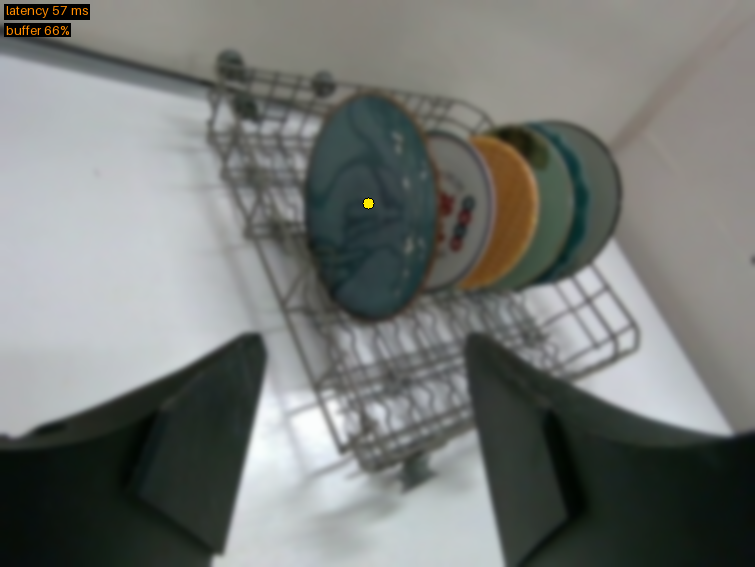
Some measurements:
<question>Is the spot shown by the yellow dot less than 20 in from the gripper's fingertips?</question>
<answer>Yes</answer>
